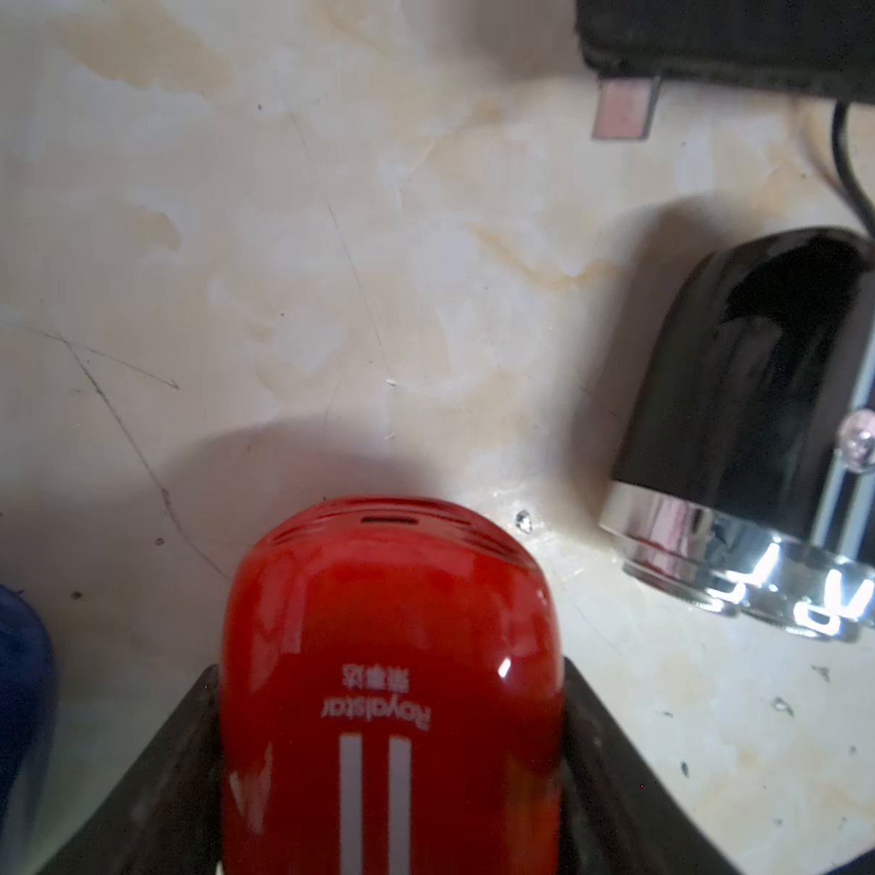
You point straight at the red shaver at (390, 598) after moving 0.2 centimeters right and 3.6 centimeters up.
